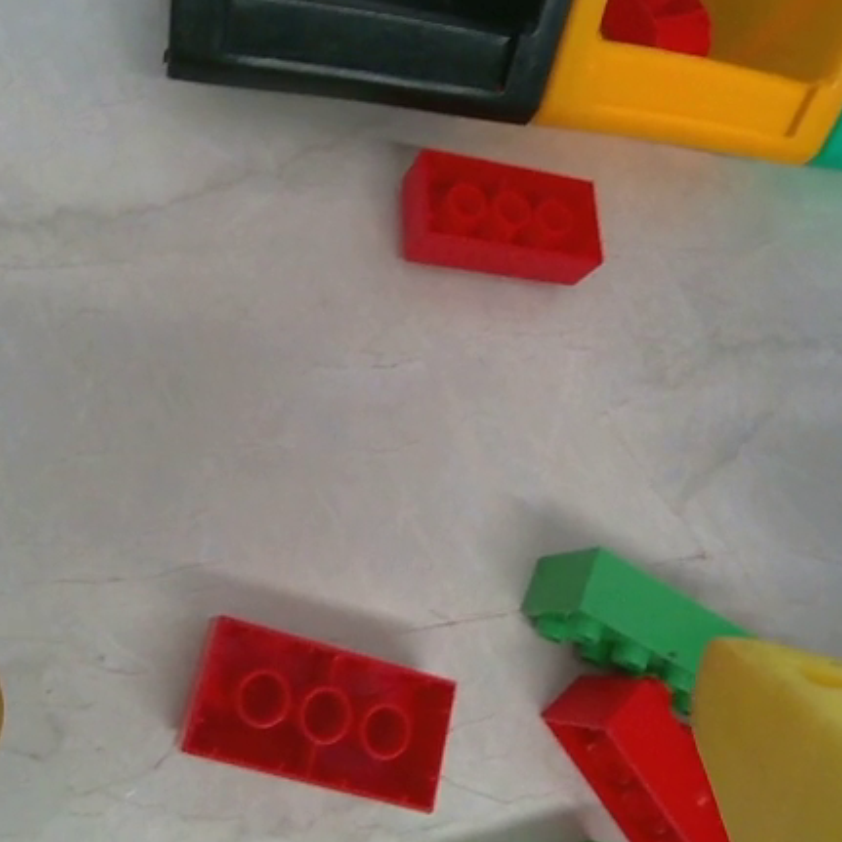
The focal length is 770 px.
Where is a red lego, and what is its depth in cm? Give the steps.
Location: (284, 704)
Edges: (198, 682), (444, 744)
Span in the image = √((444 − 198)² + (744 − 682)²) = 254 px
True span ≈ 6.4 cm
Distance from the camera = focal length × true span ÷ span in the image = 770 × 6.4 ÷ 254 = 19.4 cm
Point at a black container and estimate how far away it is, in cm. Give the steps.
Location: (415, 14)
Edges: (170, 22), (563, 22)
Span in the image = 563 − 170 = 393 px
True span ≈ 11.9 cm
Distance from the camera = focal length × true span ÷ span in the image = 770 × 11.9 ÷ 393 = 23.3 cm
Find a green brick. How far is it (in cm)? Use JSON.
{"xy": [628, 620], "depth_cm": 20.7}
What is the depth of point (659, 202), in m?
0.30
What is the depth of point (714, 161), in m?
0.32
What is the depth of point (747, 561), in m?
0.26
